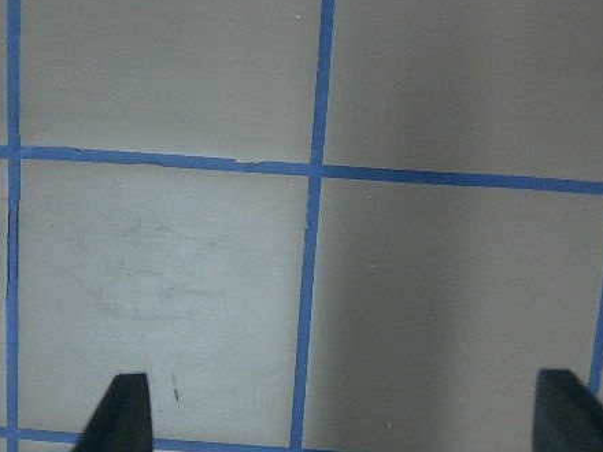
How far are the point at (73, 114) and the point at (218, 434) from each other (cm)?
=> approx. 28.5 cm
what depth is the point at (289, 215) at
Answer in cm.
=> approx. 50.7 cm
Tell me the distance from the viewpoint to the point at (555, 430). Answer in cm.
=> approx. 13.3 cm
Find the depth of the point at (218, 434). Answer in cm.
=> approx. 53.3 cm
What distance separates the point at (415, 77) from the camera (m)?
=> approx. 0.491 m
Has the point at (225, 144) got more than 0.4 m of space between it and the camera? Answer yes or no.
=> yes
